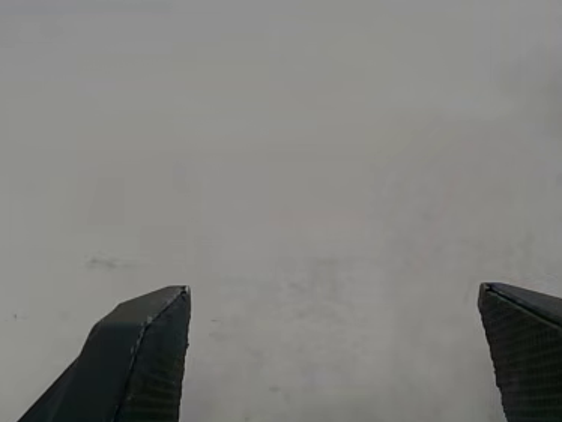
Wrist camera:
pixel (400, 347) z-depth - 18 cm
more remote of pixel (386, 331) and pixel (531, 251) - pixel (531, 251)
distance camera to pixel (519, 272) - 20 cm
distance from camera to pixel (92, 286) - 19 cm
